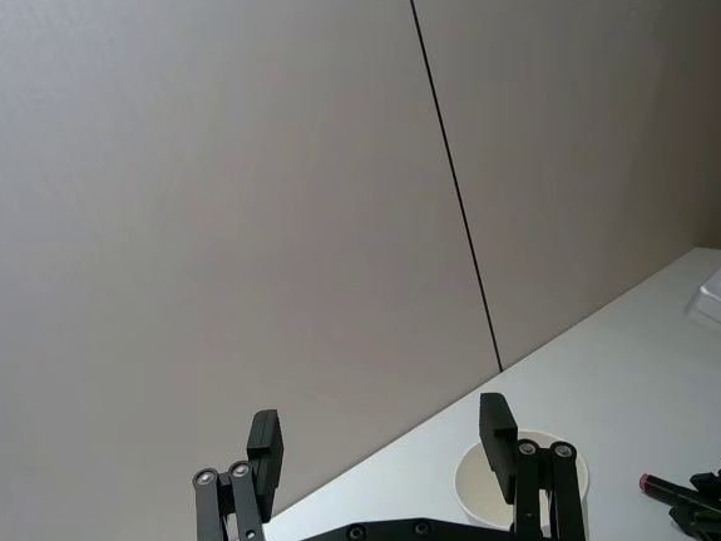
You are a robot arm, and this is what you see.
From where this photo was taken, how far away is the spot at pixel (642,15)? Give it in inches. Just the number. 25.8
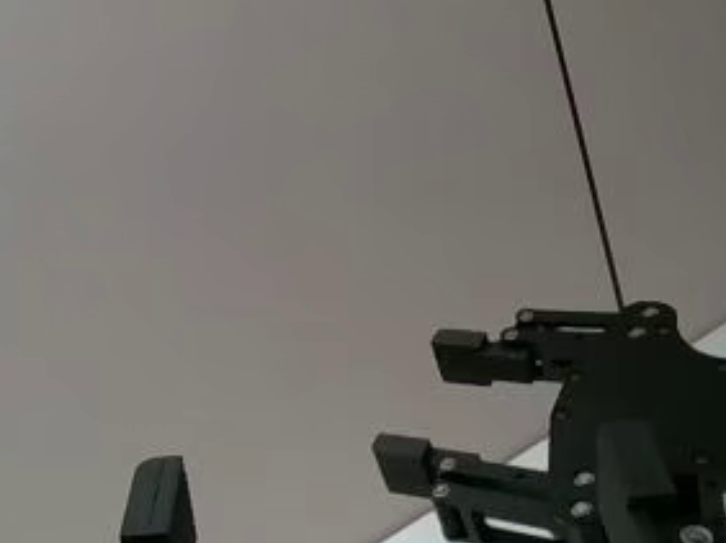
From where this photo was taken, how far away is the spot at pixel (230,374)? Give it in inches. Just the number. 20.3
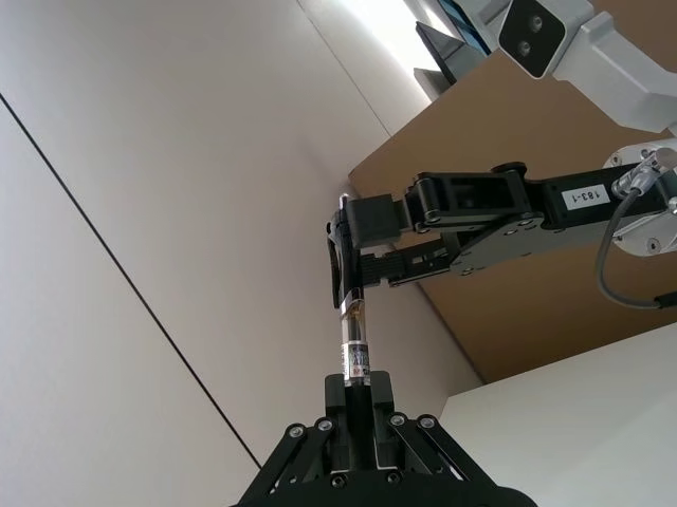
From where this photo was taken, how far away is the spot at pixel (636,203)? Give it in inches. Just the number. 7.7
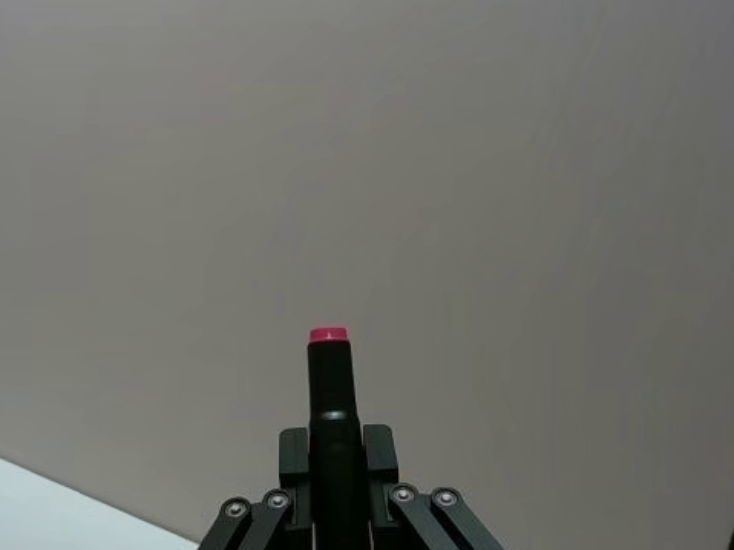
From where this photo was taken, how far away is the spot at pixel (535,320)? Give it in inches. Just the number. 15.1
